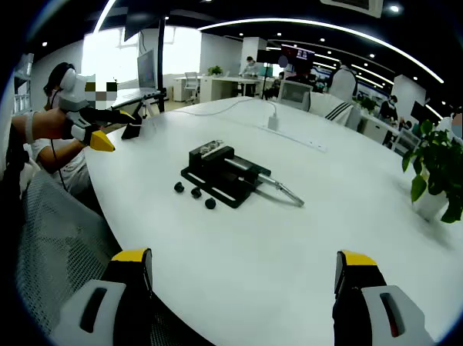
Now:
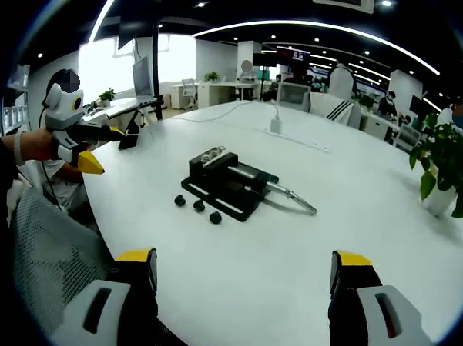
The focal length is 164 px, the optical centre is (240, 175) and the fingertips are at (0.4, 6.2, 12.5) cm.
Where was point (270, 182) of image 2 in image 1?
[261, 174]
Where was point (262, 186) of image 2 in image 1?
[254, 177]
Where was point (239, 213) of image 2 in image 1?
[232, 200]
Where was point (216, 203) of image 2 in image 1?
[211, 191]
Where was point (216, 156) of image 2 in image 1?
[214, 148]
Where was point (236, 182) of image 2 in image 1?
[231, 173]
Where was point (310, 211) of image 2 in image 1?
[297, 203]
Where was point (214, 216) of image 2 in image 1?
[210, 202]
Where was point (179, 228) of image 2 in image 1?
[177, 214]
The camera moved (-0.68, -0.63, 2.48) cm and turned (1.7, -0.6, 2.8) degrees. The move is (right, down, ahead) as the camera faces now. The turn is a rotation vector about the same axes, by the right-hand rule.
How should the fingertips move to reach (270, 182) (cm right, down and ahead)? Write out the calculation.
Match in image 1: (261, 174)
Lens distortion: small
Corrected for the turn = (261, 174) rotated by (-1.7, 0.6, -2.8) degrees = (263, 178)
Parallax in x = 263 - 270 = -7 px, too small to triangulate
Depth by eye ≈ 26.4 cm
Right of the camera = (x - centre x) × depth / focal length = (270 - 240) × 26.4 / 164 = 4.8 cm
Down from the camera = (y - centre y) × depth / focal length = (182 - 175) × 26.4 / 164 = 1.1 cm
Offset = (right, down, depth) - fingertips = (4.8, 1.1, 26.4) - (0.4, 6.2, 12.5) = (4.4, -5.1, 13.9) cm
If I closed now, would that point be between the fingertips? no
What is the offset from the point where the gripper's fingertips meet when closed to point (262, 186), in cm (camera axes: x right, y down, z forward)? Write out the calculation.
Match in image 1: (254, 177)
Lens distortion: small
Corrected for the turn = (254, 177) rotated by (-1.7, 0.6, -2.8) degrees = (256, 181)
Parallax in x = 256 - 262 = -6 px, too small to triangulate
Depth by eye ≈ 26.3 cm
Right of the camera = (x - centre x) × depth / focal length = (262 - 240) × 26.3 / 164 = 3.5 cm
Down from the camera = (y - centre y) × depth / focal length = (186 - 175) × 26.3 / 164 = 1.8 cm
Offset = (right, down, depth) - fingertips = (3.5, 1.8, 26.3) - (0.4, 6.2, 12.5) = (3.1, -4.4, 13.8) cm
If I closed now, would that point be between the fingertips? no
